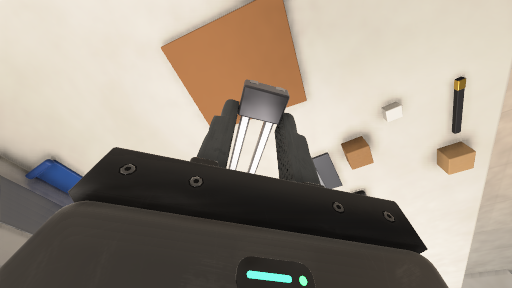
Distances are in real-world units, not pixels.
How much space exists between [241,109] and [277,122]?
2.9cm

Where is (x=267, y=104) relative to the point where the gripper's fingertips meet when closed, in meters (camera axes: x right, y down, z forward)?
(0.007, -0.006, -0.018)

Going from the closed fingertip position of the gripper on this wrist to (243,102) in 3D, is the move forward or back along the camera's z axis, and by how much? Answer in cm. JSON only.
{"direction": "back", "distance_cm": 1.9}

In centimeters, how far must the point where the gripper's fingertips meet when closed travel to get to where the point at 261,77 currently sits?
22.3

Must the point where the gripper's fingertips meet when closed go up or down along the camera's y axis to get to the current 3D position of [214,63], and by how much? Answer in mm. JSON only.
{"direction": "up", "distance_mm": 125}

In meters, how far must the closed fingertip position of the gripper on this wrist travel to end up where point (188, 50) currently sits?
0.254

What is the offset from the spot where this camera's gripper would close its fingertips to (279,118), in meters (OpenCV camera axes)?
(0.016, 0.003, -0.011)

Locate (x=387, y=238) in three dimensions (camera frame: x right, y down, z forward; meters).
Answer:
(0.044, 0.031, 0.061)

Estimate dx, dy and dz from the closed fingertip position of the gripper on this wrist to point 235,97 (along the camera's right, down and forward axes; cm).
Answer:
(-4.3, -7.3, 22.2)

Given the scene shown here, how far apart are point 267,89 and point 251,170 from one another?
0.086 m

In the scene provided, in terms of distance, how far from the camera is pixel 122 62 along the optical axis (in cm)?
35.0

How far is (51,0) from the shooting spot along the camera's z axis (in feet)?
0.968

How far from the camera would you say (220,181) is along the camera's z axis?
2.42 inches

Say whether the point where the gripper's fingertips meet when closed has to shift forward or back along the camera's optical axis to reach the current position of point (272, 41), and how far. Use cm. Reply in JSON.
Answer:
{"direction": "forward", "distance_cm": 16.0}

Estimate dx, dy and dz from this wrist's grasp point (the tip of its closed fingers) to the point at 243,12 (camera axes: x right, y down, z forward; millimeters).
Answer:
(-21, -185, 137)

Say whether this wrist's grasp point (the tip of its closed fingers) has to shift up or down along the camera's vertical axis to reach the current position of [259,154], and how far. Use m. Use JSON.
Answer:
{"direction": "down", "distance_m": 0.032}

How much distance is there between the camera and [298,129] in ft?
1.410

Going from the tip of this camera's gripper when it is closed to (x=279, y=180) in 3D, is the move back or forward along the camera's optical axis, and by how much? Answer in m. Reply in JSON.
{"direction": "back", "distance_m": 0.082}

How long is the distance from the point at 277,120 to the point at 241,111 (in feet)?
0.093

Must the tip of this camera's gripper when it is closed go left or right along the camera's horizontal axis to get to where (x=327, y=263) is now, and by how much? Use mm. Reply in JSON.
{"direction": "right", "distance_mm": 17}
